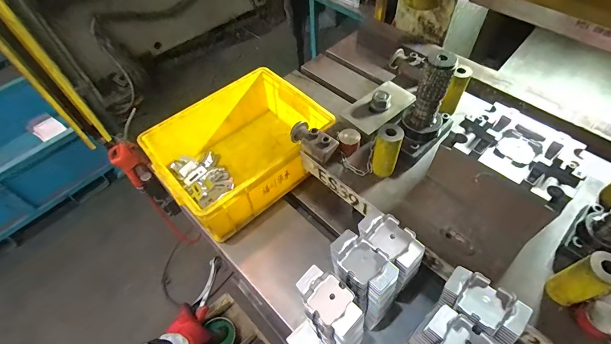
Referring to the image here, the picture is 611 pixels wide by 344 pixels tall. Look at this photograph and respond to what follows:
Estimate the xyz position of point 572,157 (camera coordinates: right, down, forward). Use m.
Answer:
(0.387, -0.021, 0.461)

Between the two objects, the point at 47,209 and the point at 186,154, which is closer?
the point at 186,154

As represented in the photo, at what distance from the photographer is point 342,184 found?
0.573m

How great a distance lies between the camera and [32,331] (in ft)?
5.076

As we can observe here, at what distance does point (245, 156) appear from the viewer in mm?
796

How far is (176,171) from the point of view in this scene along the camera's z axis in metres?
0.730

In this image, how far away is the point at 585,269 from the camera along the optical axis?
388 mm

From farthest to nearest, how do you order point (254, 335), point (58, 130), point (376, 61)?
point (58, 130), point (376, 61), point (254, 335)

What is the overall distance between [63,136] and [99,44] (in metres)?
0.732

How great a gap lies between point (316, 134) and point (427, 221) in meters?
0.241

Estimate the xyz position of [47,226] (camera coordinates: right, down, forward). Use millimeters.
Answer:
(-1493, 315, 1871)

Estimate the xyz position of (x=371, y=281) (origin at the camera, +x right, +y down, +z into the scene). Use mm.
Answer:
(83, 136, 400)

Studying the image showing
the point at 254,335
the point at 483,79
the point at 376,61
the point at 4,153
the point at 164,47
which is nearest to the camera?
the point at 254,335

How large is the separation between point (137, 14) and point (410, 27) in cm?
199.7

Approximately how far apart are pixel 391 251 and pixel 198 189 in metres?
0.446

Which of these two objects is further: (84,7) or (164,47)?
(164,47)

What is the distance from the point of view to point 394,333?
1.754 ft

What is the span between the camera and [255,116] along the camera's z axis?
33.26 inches

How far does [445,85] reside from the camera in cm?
50.2

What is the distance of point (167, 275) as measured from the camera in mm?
1699

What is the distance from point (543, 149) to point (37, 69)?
87.4cm

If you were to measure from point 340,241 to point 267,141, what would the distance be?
0.428m

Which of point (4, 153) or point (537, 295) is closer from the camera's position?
point (537, 295)
